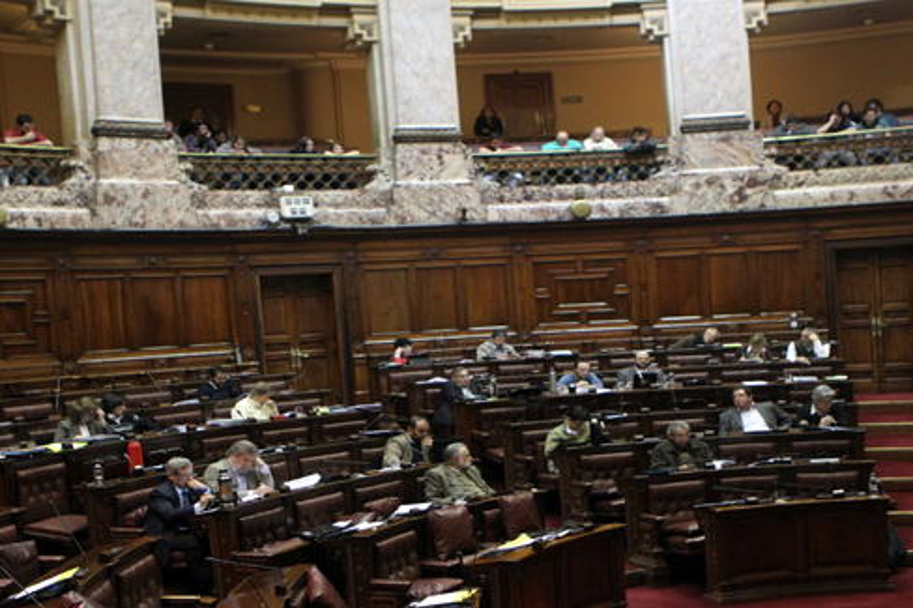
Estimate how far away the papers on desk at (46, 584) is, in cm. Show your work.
Opposite edges: (2, 603), (81, 571)
Actual span ≈ 45.5 cm
Span in pixels = √((81 - 2)² + (603 - 571)²) = 85 px
Focal length ≈ 1070 px
Depth = focal length · actual span / span in pixels = 1070 · 45.5 / 85 = 572.8 cm
